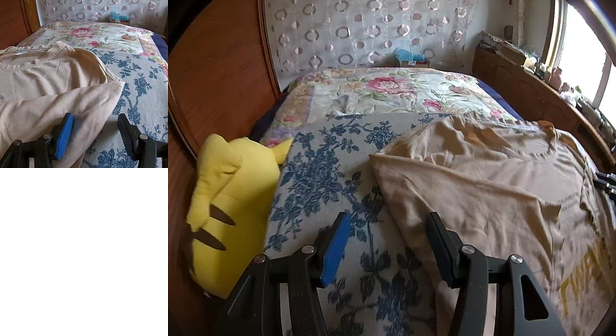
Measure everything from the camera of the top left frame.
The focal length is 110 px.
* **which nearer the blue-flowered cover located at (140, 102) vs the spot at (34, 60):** The blue-flowered cover located at (140, 102)
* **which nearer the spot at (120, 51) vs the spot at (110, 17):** The spot at (120, 51)
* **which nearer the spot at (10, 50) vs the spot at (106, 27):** The spot at (10, 50)
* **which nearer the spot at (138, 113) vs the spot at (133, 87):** The spot at (138, 113)
